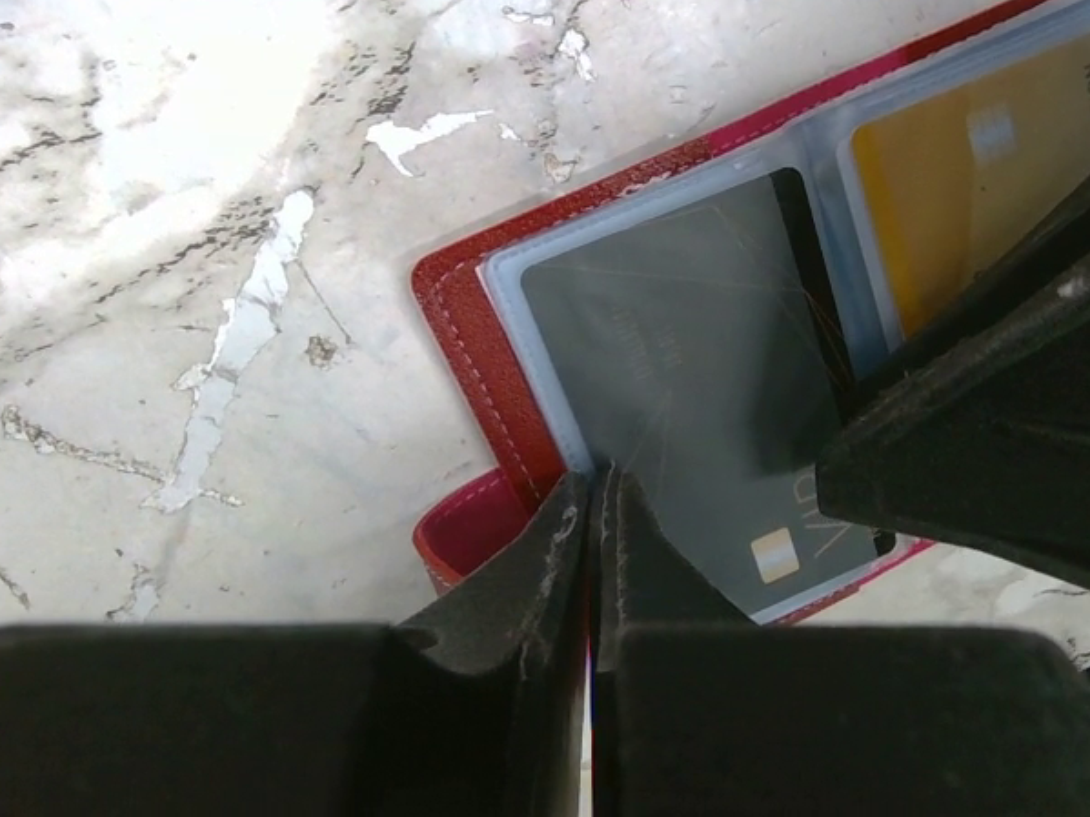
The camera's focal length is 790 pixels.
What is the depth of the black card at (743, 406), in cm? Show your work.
Real span ≈ 5.4 cm
Opposite edges: (597, 462), (849, 366)
Span in pixels = √((849 − 597)² + (462 − 366)²) = 270 px
Depth = focal length × real span / span in pixels = 790 × 5.4 / 270 = 15.8 cm
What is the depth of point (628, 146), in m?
0.143
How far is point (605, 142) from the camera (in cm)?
14.2
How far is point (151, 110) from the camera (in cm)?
12.3
